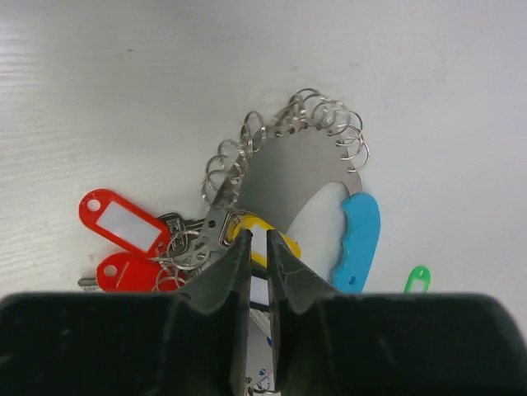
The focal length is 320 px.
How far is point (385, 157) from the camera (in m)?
0.226
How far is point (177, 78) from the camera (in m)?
0.166
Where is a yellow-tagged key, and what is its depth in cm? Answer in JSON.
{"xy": [249, 222], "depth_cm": 18.6}
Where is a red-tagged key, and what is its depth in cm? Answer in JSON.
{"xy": [107, 214], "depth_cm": 16.3}
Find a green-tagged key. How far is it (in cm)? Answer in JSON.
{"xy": [417, 284], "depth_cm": 25.7}
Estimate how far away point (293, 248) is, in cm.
19.3
